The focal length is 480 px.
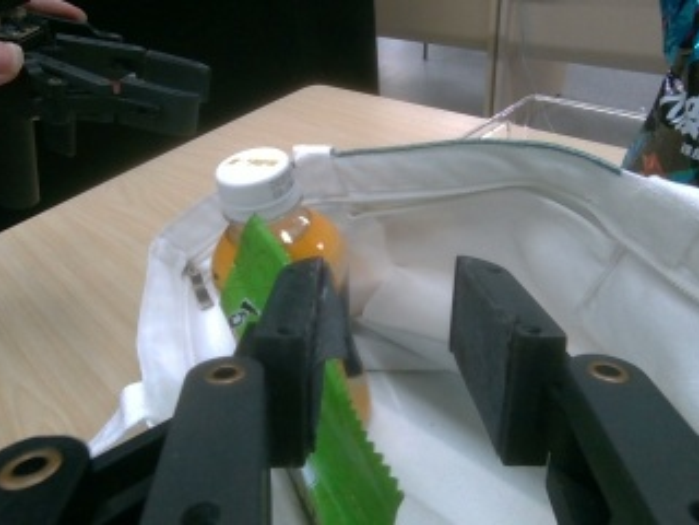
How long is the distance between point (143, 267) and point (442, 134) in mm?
356

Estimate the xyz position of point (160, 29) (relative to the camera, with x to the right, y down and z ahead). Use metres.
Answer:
(-0.491, -0.605, 1.229)

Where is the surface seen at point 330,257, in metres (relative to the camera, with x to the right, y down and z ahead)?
(-0.008, -0.002, 0.198)

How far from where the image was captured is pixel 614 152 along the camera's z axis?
1.566ft

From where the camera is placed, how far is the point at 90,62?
285mm

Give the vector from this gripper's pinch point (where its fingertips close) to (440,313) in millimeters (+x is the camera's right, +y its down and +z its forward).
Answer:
(50, 26, 194)

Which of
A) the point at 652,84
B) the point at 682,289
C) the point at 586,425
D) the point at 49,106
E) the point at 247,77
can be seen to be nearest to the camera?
the point at 586,425

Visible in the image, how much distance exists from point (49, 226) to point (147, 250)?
0.470ft

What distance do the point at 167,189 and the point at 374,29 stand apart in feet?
3.570

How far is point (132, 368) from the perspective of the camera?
1.104 feet

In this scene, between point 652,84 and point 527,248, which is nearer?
point 527,248

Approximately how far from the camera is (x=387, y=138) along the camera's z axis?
56.2cm

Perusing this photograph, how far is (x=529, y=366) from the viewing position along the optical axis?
7.3 cm

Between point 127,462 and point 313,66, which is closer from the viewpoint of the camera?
point 127,462

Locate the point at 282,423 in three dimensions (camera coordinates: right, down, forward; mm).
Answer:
(-11, 25, 75)

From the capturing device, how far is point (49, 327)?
0.380 m

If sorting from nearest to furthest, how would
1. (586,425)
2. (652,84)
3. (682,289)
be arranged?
(586,425)
(682,289)
(652,84)

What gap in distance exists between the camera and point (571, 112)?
0.399 metres

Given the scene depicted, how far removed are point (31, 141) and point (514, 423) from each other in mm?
334

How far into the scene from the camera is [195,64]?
304 mm

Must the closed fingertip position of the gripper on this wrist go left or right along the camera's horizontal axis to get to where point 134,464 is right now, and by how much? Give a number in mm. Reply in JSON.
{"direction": "left", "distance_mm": 37}

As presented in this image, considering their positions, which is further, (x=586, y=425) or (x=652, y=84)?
(x=652, y=84)

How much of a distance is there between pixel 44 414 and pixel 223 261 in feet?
0.721

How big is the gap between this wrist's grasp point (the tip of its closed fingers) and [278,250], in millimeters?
60

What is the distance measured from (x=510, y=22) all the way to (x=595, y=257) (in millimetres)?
1604

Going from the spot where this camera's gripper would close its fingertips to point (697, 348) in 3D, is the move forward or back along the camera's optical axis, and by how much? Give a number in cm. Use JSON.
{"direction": "forward", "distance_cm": 5.3}

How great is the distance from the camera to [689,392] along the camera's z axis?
0.551 feet
